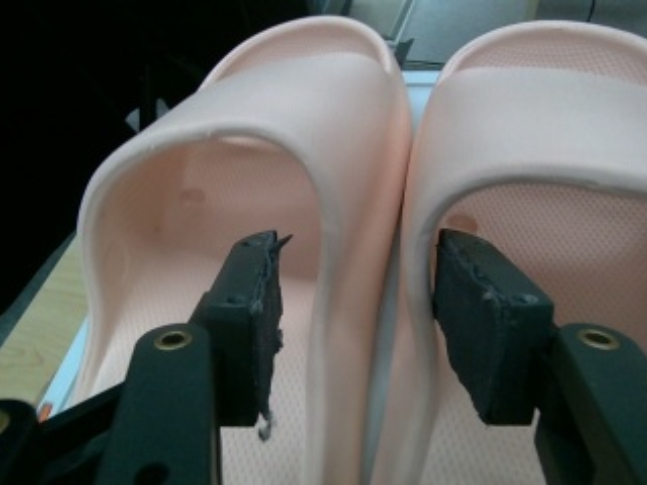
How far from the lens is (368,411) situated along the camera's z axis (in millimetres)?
137

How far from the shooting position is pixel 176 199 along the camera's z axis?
7.14 inches

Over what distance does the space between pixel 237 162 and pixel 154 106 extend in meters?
1.36

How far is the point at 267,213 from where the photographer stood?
17.6 centimetres

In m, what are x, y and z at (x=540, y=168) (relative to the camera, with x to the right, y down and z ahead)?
(0.041, -0.014, 0.083)

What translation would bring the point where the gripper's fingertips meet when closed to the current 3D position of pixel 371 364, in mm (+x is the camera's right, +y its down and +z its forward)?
(7, 31, 29)

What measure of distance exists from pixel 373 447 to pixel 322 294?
0.05 meters

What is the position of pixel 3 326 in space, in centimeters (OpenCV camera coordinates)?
(-89.6, 23.5, 121.0)

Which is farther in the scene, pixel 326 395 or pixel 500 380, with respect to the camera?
pixel 326 395

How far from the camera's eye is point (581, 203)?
0.15m

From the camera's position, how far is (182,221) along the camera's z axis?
7.03 inches

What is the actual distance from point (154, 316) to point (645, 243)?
162 mm

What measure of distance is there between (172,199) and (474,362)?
140 mm

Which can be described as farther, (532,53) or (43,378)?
(43,378)

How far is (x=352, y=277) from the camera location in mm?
134

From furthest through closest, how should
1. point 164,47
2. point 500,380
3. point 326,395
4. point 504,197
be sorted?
point 164,47 → point 504,197 → point 326,395 → point 500,380

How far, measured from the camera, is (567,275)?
0.14 meters

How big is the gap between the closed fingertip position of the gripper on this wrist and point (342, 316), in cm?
2.5

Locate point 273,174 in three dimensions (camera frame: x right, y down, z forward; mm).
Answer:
(-20, -28, 181)

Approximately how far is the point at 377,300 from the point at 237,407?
0.08 m

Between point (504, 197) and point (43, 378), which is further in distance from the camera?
point (43, 378)

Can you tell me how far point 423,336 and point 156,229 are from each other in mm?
116

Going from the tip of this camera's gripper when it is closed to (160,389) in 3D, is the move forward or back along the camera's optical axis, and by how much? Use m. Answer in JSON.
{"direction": "back", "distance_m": 0.052}

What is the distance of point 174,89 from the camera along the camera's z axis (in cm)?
141.2

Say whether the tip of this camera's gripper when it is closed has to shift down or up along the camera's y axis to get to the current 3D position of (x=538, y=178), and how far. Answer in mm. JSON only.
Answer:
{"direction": "up", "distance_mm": 20}

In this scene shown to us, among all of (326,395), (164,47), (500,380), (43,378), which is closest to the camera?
(500,380)

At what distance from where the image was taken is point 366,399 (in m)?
0.14
